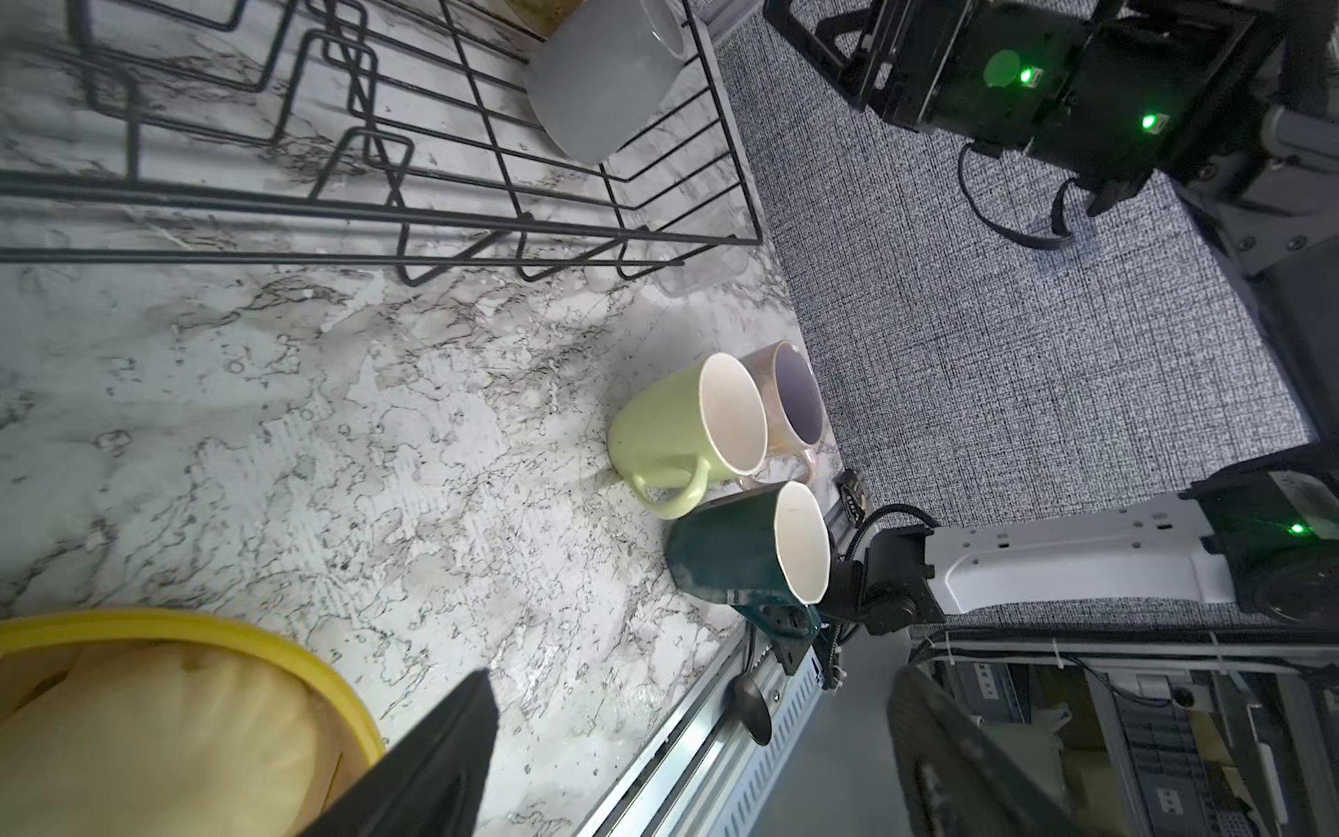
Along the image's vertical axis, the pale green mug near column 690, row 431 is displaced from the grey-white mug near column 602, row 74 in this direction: down.
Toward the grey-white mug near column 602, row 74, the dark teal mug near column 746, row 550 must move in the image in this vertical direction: up.
